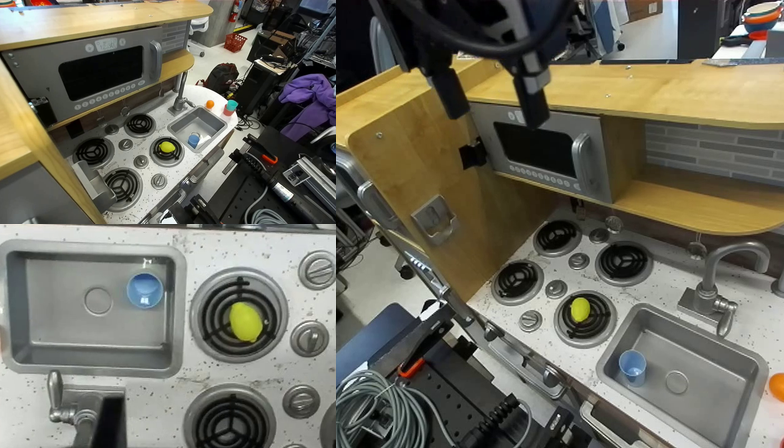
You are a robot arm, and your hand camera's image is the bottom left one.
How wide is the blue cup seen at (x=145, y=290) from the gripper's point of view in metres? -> 0.049 m
